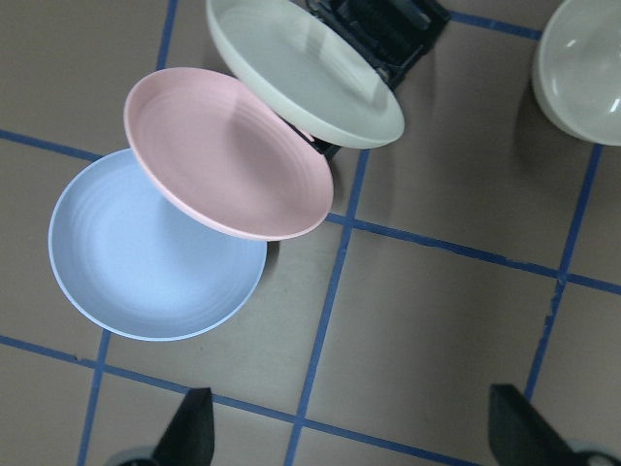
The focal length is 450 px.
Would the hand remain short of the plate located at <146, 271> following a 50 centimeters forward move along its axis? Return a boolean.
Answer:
False
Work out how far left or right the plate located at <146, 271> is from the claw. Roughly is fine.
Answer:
19 centimeters to the left.
